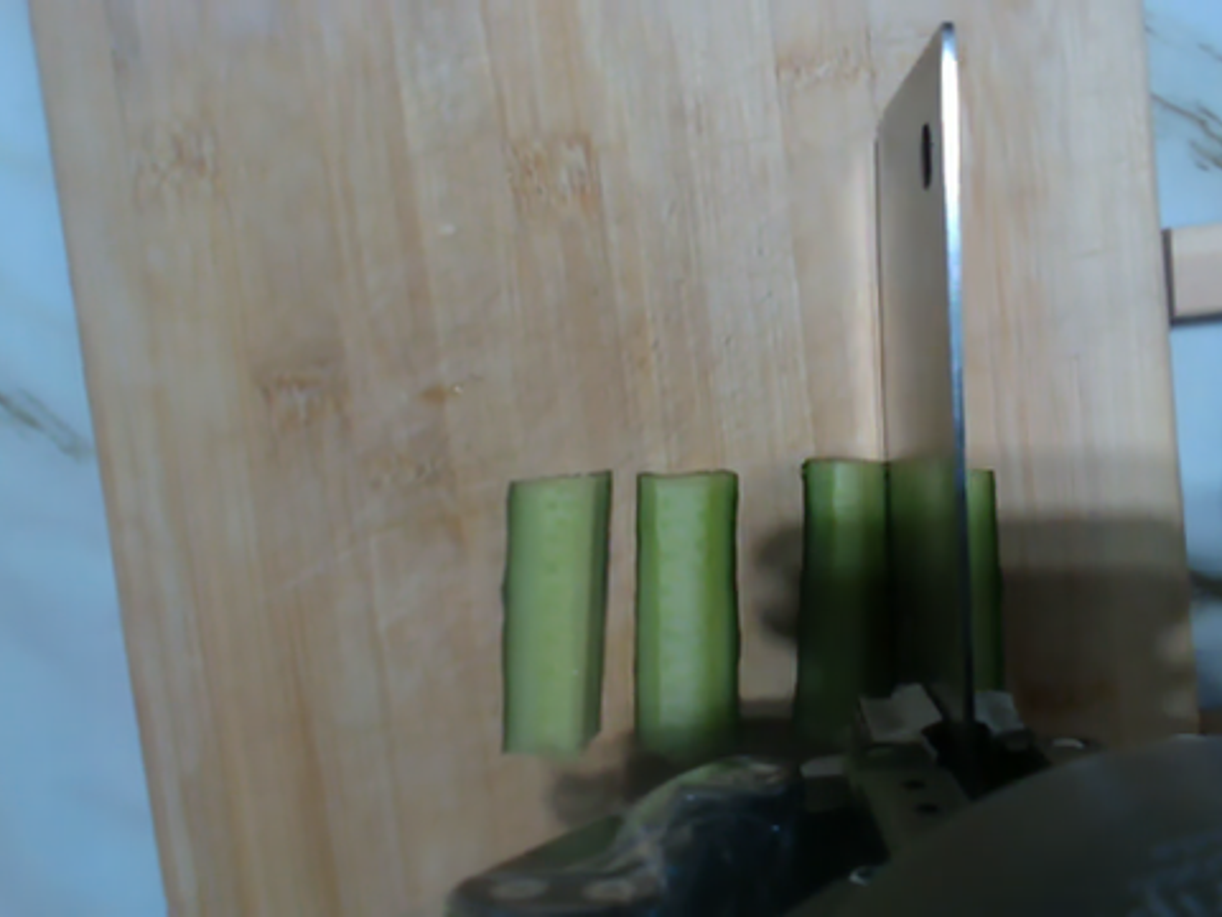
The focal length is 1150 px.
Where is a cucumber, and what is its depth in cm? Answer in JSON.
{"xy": [556, 569], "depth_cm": 24.4}
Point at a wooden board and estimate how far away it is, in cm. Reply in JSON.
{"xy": [472, 227], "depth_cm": 24.9}
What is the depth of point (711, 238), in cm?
24.8
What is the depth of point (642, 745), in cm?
25.5
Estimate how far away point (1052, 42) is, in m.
0.243
